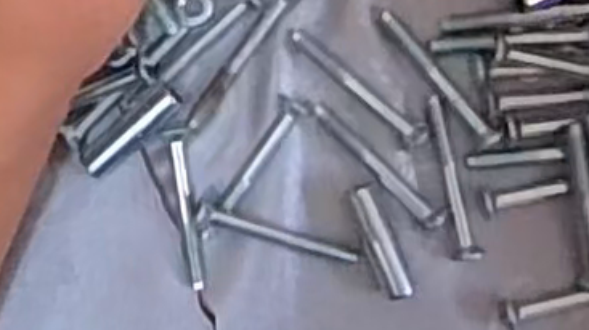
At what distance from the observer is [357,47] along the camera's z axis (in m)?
0.348

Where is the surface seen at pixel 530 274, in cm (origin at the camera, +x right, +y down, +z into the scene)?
(7.9, 3.7, 35.3)

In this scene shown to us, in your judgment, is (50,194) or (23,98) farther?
(50,194)

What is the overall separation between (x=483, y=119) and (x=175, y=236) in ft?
0.360

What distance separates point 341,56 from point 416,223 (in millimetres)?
61

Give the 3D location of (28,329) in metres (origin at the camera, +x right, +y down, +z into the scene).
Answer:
(-0.092, 0.057, 0.352)

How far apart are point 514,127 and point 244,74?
0.090 meters

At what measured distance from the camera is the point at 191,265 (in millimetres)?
349

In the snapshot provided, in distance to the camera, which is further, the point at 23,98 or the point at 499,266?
the point at 499,266

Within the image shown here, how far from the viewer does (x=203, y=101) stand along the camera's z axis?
346 mm

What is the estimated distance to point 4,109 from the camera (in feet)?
0.856

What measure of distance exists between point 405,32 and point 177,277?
112 millimetres

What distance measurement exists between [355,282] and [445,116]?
0.209 feet

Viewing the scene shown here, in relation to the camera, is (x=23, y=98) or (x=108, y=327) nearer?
(x=23, y=98)

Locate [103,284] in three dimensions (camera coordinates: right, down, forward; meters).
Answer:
(-0.065, 0.041, 0.350)

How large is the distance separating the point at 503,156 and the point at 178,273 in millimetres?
116

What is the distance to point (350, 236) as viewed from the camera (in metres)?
0.350

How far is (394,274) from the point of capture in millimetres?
345

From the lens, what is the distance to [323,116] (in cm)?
34.5

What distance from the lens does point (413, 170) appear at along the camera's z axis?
1.154ft

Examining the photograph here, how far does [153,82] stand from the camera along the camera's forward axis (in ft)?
1.108
